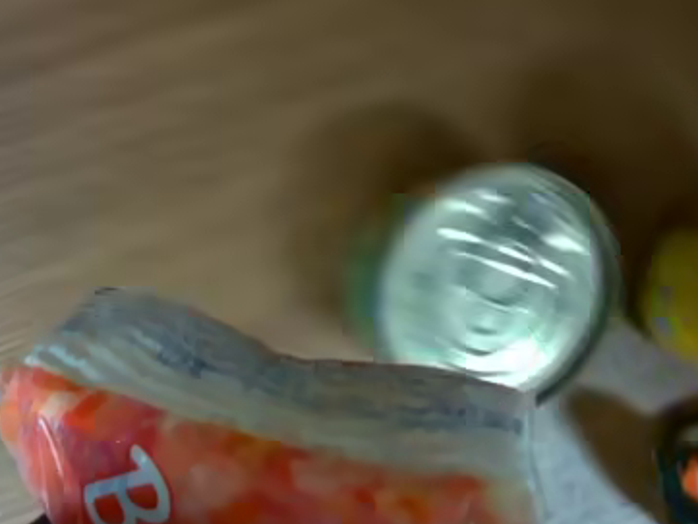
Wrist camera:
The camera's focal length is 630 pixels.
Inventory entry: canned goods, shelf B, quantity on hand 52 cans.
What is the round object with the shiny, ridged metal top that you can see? A metal can
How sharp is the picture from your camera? It is quite blurry, with motion blur across much of the view.
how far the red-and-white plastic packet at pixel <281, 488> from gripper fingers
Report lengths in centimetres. 3.3 centimeters.
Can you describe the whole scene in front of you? A shiny round metal can is seen from above, with a clear-topped plastic packet with reddish-orange printing in the foreground. The surface is brown and looks like wood, with a pale grey area at the lower right. Part of a yellow object and a dark item with a bit of orange are cut off at the right edge.
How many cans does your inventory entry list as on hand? The entry lists 52 cans on hand.
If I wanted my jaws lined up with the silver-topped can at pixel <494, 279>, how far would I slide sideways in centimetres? Right by 6.5 centimeters.
